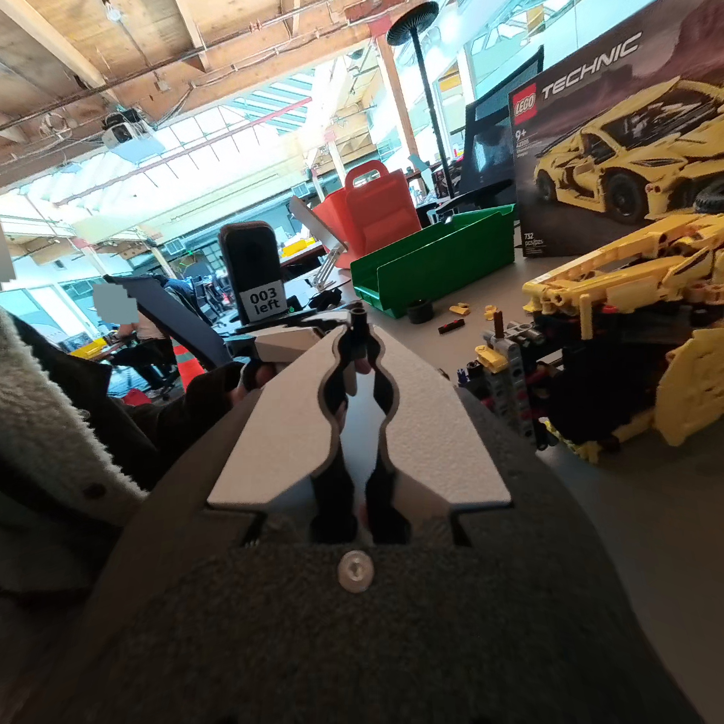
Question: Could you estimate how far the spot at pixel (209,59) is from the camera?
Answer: 399.6 cm.

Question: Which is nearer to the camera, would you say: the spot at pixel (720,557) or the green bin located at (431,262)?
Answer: The spot at pixel (720,557).

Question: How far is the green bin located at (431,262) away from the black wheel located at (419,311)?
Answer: 10.6 cm.

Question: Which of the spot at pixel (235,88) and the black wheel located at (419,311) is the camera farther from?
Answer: The spot at pixel (235,88).

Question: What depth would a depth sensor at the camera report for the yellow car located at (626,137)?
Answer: 38.1 cm.

